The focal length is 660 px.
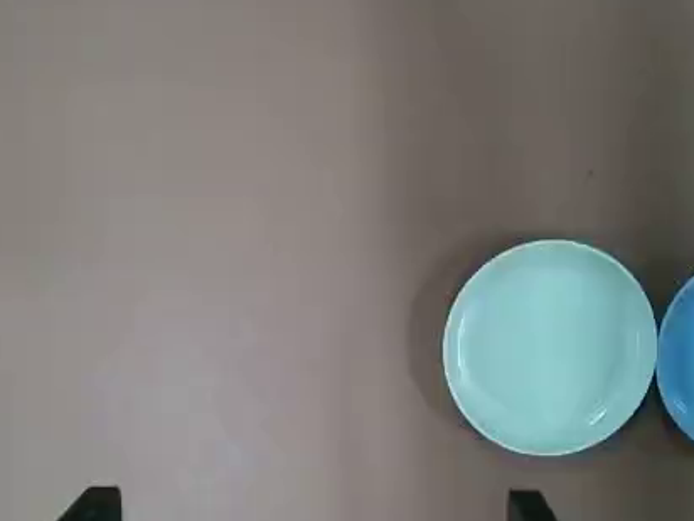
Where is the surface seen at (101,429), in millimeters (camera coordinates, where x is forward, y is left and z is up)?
(611, 231, -159)

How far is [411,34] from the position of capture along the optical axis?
2.010 feet

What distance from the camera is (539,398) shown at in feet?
2.005

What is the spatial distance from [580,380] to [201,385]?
358 millimetres

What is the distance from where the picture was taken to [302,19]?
610mm

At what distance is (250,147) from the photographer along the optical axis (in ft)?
2.003

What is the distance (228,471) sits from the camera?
0.615 m

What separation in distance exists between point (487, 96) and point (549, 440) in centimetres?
32.8

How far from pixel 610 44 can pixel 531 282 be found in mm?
236

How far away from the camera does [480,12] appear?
61.4 cm

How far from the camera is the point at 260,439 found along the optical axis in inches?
24.21

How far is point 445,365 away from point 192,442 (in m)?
0.249

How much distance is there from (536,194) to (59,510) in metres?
0.543

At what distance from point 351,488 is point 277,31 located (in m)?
0.434

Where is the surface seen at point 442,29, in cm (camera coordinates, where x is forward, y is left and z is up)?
(61.3, -8.8, 21.4)

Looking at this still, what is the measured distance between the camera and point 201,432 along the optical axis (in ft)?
2.013

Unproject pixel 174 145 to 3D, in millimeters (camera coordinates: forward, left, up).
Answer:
(609, 159, 105)

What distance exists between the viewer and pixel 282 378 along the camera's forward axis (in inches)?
24.20
